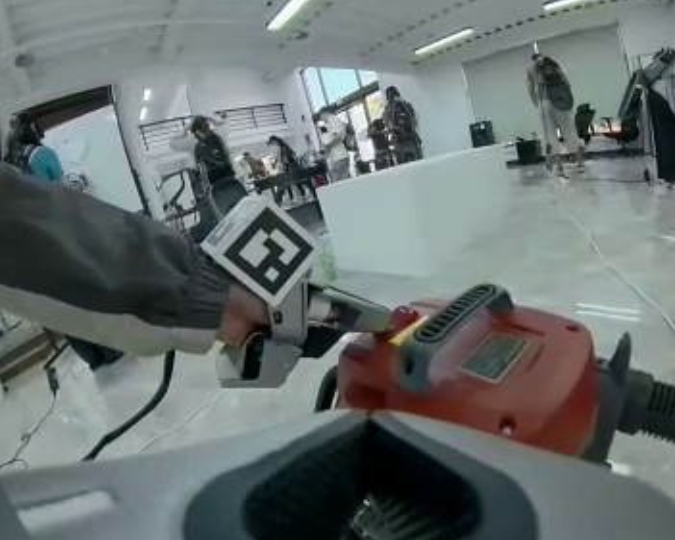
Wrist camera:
How far apart are pixel (154,193) and the vacuum at (495,356) in real space, point to point? [millimetres] 4474
Pixel (247,391) further away than the vacuum at (495,356)? Yep.
From where this photo was taken, how far away is pixel (637,221)? [millimetres] 1200
Is pixel (235,225) at less than 500 mm from the camera? Yep.
